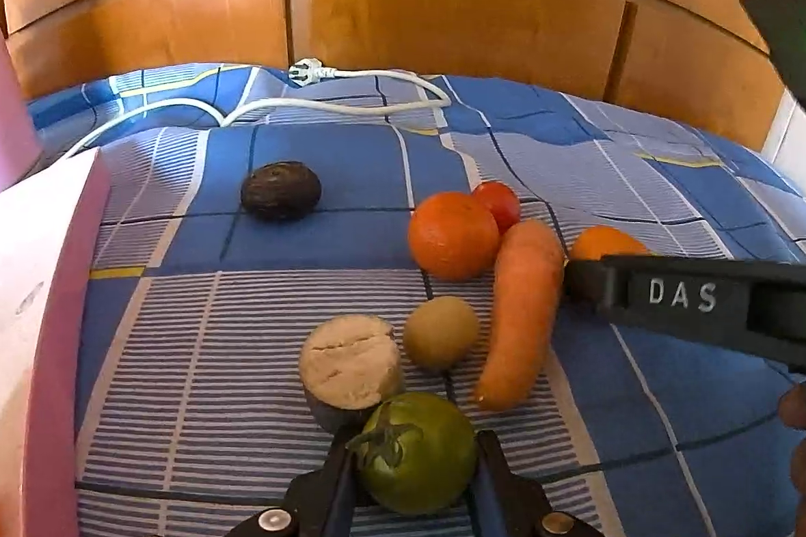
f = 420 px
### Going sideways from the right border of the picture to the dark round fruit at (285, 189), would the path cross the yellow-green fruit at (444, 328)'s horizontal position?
Yes.

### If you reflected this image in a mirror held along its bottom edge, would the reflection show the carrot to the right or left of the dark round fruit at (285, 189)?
Right.

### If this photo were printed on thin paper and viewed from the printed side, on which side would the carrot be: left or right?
Right.

